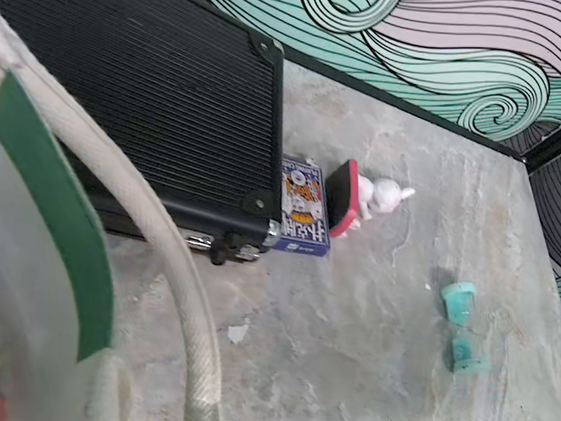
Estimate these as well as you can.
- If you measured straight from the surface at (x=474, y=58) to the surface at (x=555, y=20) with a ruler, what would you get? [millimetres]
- roughly 116 millimetres
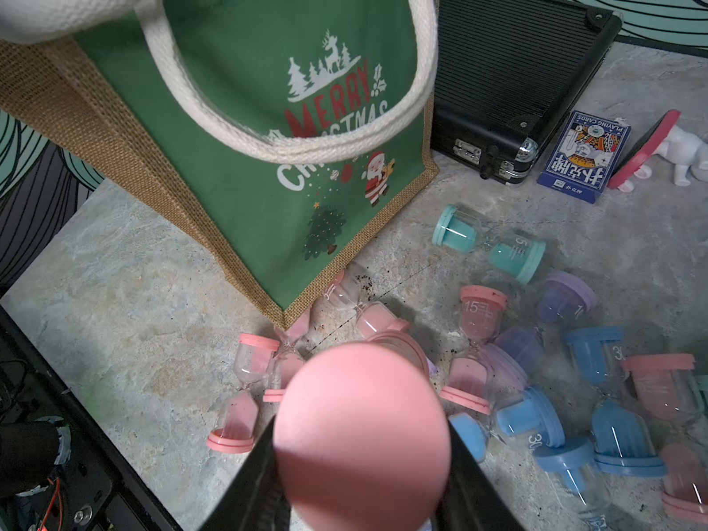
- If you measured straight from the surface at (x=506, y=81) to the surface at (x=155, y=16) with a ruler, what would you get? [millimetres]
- roughly 334 millimetres
